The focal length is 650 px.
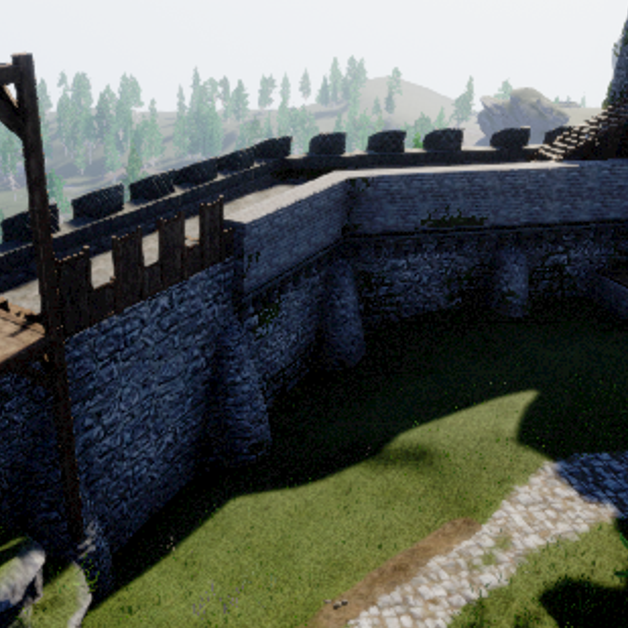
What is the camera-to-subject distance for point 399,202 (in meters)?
29.2

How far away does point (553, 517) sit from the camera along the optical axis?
1974 centimetres

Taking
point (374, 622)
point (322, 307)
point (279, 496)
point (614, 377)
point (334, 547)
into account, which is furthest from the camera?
point (322, 307)

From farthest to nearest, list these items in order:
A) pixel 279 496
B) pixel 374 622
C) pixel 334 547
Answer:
pixel 279 496
pixel 334 547
pixel 374 622

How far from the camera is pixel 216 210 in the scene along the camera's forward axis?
20503 mm

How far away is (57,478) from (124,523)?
16.2ft

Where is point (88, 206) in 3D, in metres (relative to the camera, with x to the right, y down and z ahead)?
(-7.69, -3.65, 20.96)

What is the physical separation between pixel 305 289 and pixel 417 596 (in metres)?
14.2

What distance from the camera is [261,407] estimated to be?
78.1ft

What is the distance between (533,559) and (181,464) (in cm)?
1113

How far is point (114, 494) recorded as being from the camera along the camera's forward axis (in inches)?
764

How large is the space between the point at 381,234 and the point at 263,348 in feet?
25.9

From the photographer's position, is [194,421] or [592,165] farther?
[592,165]

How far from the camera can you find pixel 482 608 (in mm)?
16427

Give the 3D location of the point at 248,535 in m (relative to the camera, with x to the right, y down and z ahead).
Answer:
(-2.14, 6.84, 20.18)

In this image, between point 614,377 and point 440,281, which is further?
point 440,281

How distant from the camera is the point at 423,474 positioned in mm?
22465

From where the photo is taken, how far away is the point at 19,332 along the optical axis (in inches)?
556

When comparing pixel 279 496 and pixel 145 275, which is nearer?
pixel 145 275

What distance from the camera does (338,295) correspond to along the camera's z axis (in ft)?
96.6

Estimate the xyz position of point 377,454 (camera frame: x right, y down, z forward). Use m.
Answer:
(2.03, 4.99, 24.06)

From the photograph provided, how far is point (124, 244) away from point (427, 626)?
39.0 feet

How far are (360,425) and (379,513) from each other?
5.24 meters
